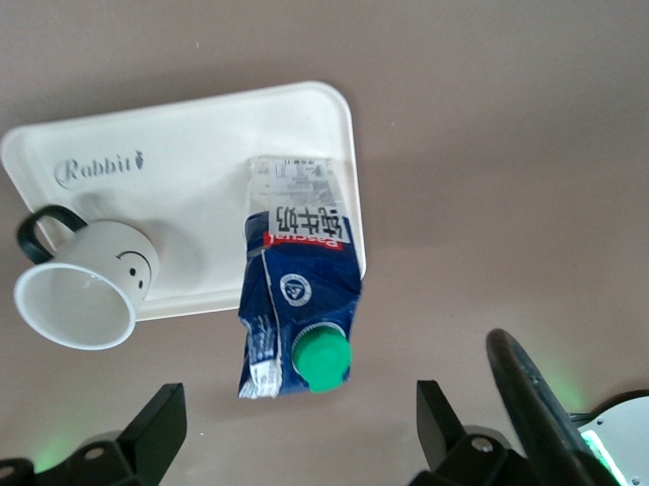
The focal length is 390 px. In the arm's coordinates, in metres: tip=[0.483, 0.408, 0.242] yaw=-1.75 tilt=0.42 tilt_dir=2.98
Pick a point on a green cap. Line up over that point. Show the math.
Green cap: at (322, 351)
Spot straight below the gripper: (301, 376)
Gap right in the picture ≈ 0.009 m
Gap up in the picture ≈ 0.011 m
Picture right, in the arm's axes = (cos(yaw), sin(yaw)) = (cos(-1.75), sin(-1.75)) = (-0.178, -0.984)
Picture up, in the arm's axes = (-sin(yaw), cos(yaw)) = (0.984, -0.178)
Move = gap right × picture right + gap up × picture up = 0.009 × (-0.178, -0.984) + 0.011 × (0.984, -0.178) = (0.009, -0.011) m
Target = tip + move = (0.483, 0.408) + (0.009, -0.011) = (0.492, 0.397) m
Distance to move = √(0.009² + (-0.011)²) = 0.014 m
Lined up before moving (within 0.02 m)? 0.014 < 0.02, so yes
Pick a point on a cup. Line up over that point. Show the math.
Cup: at (82, 296)
Spot straight below the gripper: (301, 376)
Gap right in the picture ≈ -0.218 m
Gap up in the picture ≈ -0.094 m (measured parallel to the ground, though from here the point appears above the landing spot)
Picture right, in the arm's axes = (cos(yaw), sin(yaw)) = (cos(-1.75), sin(-1.75)) = (-0.178, -0.984)
Picture up, in the arm's axes = (-sin(yaw), cos(yaw)) = (0.984, -0.178)
Move = gap right × picture right + gap up × picture up = -0.218 × (-0.178, -0.984) + (-0.094) × (0.984, -0.178) = (-0.054, 0.231) m
Target = tip + move = (0.483, 0.408) + (-0.054, 0.231) = (0.429, 0.639) m
Distance to move = √((-0.054)² + 0.231²) = 0.237 m
Lined up before moving (within 0.02 m)? 0.237 ≥ 0.02, so no
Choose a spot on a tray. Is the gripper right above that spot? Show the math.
Tray: at (163, 169)
Spot straight below the gripper: (301, 376)
Gap right in the picture ≈ -0.135 m
Gap up in the picture ≈ 0.011 m
Picture right, in the arm's axes = (cos(yaw), sin(yaw)) = (cos(-1.75), sin(-1.75)) = (-0.178, -0.984)
Picture up, in the arm's axes = (-sin(yaw), cos(yaw)) = (0.984, -0.178)
Move = gap right × picture right + gap up × picture up = -0.135 × (-0.178, -0.984) + 0.011 × (0.984, -0.178) = (0.035, 0.131) m
Target = tip + move = (0.483, 0.408) + (0.035, 0.131) = (0.518, 0.539) m
Distance to move = √(0.035² + 0.131²) = 0.136 m
Lined up (within 0.02 m)? 0.136 ≥ 0.02, so no
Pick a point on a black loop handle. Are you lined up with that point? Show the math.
Black loop handle: at (30, 245)
Spot straight below the gripper: (301, 376)
Gap right in the picture ≈ -0.226 m
Gap up in the picture ≈ -0.025 m (measured parallel to the ground, though from here the point appears above the landing spot)
Picture right, in the arm's axes = (cos(yaw), sin(yaw)) = (cos(-1.75), sin(-1.75)) = (-0.178, -0.984)
Picture up, in the arm's axes = (-sin(yaw), cos(yaw)) = (0.984, -0.178)
Move = gap right × picture right + gap up × picture up = -0.226 × (-0.178, -0.984) + (-0.025) × (0.984, -0.178) = (0.016, 0.227) m
Target = tip + move = (0.483, 0.408) + (0.016, 0.227) = (0.499, 0.635) m
Distance to move = √(0.016² + 0.227²) = 0.228 m
Lined up (within 0.02 m)? 0.228 ≥ 0.02, so no
